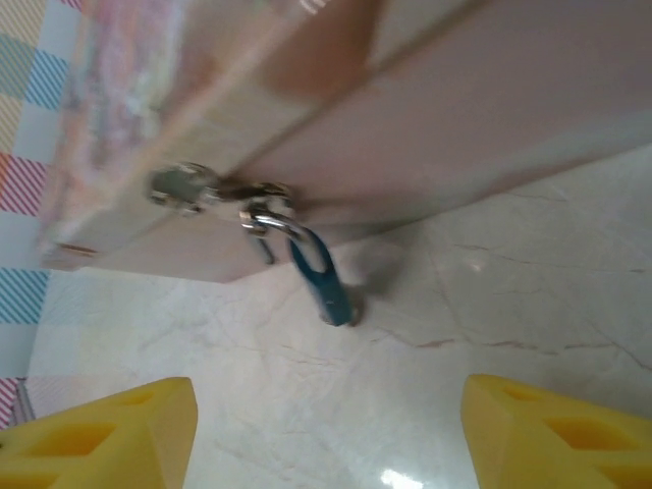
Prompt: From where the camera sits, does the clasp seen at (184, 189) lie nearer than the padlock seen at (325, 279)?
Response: yes

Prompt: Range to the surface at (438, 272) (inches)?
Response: 4.9 in

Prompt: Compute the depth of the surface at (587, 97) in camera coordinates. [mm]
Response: 76 mm

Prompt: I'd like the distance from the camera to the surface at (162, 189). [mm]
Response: 93 mm

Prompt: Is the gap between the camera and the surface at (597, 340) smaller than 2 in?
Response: no

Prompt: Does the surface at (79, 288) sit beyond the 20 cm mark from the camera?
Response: yes

